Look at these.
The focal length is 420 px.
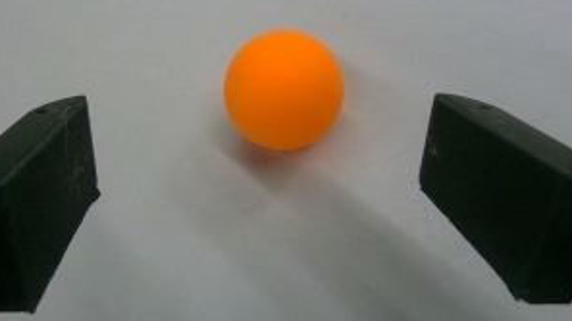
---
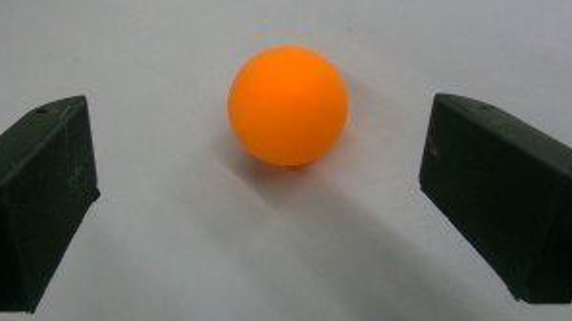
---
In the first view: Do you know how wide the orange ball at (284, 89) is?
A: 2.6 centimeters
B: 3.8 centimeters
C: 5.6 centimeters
B
